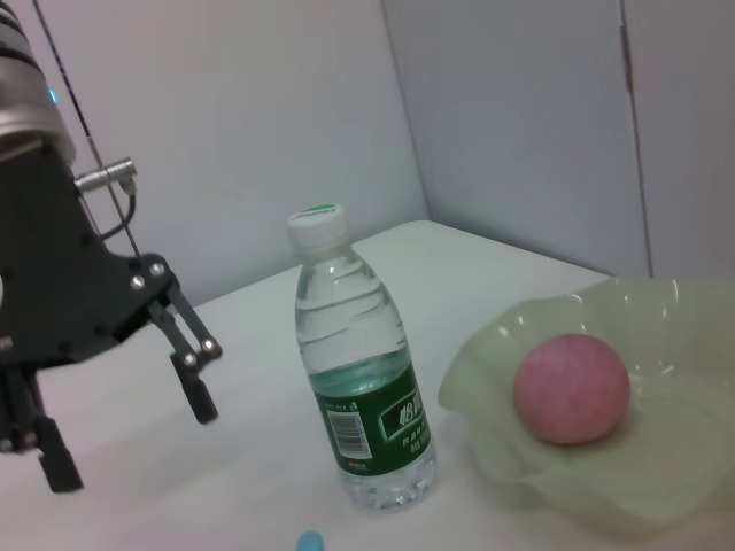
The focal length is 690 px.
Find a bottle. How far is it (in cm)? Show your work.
Location: (362, 379)
Endpoints: (308, 209), (407, 506)
Apparent size = √((407 - 308)² + (506 - 209)²) = 313 px
Real size ≈ 18.2 cm
Depth = focal length · real size / apparent size = 690 · 18.2 / 313 = 40.1 cm
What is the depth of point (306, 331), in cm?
37.7
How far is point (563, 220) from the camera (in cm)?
66.7
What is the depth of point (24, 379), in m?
0.311
